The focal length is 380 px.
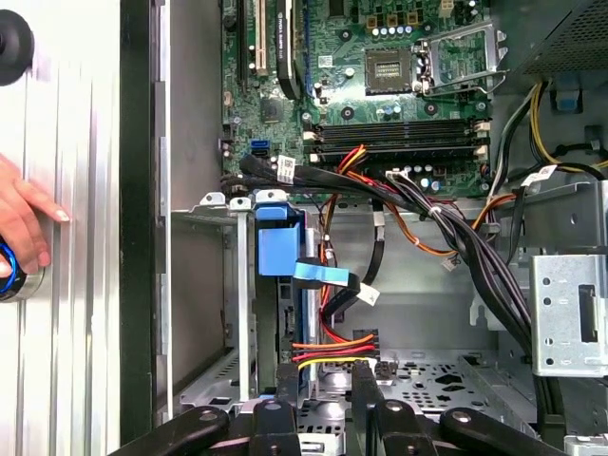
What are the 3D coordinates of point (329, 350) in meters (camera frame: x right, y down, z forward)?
(0.015, 0.065, 0.208)

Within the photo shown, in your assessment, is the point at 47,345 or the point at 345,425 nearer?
the point at 345,425

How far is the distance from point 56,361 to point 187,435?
15.42 inches

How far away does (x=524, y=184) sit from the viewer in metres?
0.260

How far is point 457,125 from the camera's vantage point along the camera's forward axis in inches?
12.97

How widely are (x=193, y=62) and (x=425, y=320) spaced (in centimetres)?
30.3

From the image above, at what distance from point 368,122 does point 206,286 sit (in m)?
0.206

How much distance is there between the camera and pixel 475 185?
332 millimetres

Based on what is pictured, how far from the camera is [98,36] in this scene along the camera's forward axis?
15.91 inches

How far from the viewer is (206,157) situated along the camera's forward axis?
1.064 ft

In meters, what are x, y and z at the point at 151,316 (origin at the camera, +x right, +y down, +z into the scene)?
(-0.081, 0.046, 0.203)

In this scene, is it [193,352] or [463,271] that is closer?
[193,352]

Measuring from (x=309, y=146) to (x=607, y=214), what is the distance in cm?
21.7

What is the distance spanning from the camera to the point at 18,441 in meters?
0.397

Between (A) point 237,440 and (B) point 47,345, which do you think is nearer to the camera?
(A) point 237,440

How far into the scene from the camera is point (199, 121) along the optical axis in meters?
0.314

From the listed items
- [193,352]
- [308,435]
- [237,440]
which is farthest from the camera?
[193,352]

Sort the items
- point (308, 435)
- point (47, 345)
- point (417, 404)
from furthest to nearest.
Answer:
1. point (47, 345)
2. point (417, 404)
3. point (308, 435)

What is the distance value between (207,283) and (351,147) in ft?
0.572

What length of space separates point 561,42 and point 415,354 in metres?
0.270

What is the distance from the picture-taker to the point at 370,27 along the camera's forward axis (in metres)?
0.339

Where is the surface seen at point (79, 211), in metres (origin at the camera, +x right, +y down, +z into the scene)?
(-0.238, -0.022, 0.399)

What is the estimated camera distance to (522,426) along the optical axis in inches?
8.15
